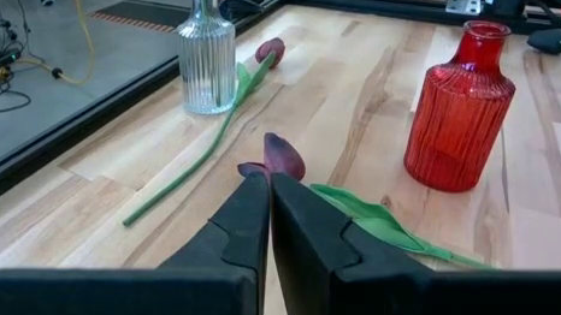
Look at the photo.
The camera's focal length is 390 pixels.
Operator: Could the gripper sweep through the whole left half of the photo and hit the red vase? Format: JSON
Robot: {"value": "no"}
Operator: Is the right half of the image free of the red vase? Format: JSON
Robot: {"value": "no"}
